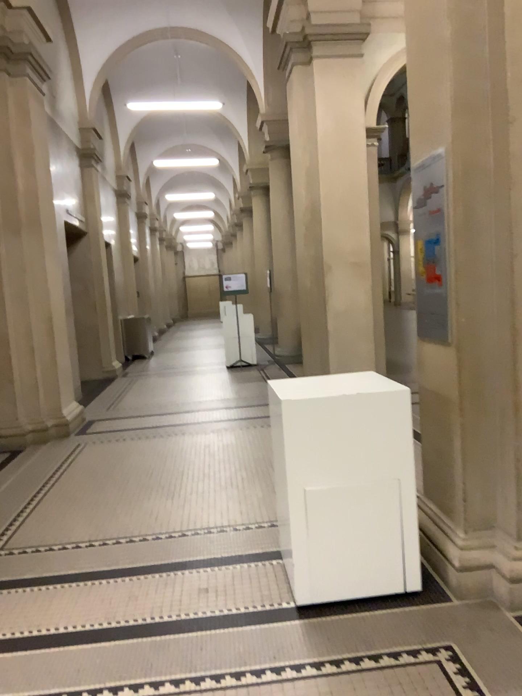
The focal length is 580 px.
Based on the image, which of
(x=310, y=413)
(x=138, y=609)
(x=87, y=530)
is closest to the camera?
(x=310, y=413)

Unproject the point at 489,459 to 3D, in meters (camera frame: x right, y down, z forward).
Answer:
(1.06, 0.53, 2.73)

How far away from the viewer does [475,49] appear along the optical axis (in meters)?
2.54

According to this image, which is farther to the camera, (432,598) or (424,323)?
(424,323)

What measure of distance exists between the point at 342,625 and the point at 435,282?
165cm

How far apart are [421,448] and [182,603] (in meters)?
1.45

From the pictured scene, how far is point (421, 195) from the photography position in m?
2.80

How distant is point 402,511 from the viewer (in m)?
2.72

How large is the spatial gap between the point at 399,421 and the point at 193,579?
138 centimetres

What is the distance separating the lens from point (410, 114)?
3.01 meters

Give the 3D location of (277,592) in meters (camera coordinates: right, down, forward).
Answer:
(0.08, 1.22, 2.87)

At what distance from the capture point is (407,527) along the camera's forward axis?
2.73 meters

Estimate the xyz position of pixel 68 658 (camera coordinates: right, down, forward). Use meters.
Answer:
(-0.82, 1.32, 2.46)

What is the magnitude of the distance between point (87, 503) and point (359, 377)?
8.08 ft

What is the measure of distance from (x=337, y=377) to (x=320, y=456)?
1.44 feet

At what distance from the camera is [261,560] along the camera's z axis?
3225 mm

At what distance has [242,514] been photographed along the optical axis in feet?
12.8

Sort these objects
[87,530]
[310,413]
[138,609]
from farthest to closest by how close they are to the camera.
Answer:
[87,530] > [138,609] > [310,413]

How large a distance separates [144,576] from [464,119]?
2776mm

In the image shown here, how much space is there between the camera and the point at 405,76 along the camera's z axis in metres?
3.10

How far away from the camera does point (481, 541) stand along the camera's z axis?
2779 mm

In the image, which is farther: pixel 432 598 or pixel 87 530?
pixel 87 530
